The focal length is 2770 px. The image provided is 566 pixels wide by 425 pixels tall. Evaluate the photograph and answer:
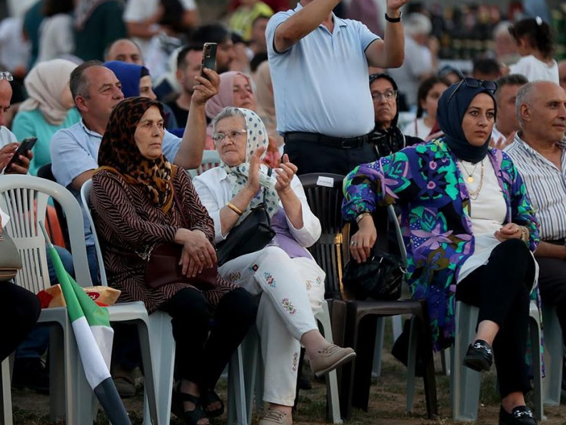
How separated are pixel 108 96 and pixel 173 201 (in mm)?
1776

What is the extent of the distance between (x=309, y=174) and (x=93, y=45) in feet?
28.8

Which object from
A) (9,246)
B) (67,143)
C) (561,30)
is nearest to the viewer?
(9,246)

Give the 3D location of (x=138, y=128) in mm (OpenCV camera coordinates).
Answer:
(-588, -342, 11233)

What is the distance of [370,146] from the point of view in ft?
43.3

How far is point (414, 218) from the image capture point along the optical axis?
1201 cm

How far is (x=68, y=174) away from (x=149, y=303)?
193 cm

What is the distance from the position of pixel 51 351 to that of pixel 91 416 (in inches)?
20.0

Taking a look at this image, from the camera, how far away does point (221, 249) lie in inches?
460

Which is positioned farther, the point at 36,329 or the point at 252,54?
the point at 252,54

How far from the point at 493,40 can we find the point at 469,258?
1630cm

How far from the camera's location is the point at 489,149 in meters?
12.4

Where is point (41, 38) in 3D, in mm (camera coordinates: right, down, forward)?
(-1945, -1400, 22245)

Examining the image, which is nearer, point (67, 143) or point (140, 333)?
point (140, 333)

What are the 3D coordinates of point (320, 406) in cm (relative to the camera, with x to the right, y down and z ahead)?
(16, 86, 1233)

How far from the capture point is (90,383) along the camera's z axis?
10.4 metres

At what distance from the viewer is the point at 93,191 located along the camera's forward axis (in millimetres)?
11163

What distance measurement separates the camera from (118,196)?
11.1 metres

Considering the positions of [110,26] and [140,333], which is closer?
[140,333]

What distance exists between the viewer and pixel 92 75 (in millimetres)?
13038

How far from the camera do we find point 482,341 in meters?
11.0

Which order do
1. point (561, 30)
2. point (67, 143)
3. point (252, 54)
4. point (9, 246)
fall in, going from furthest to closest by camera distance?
point (561, 30)
point (252, 54)
point (67, 143)
point (9, 246)

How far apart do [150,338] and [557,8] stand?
21.2 metres
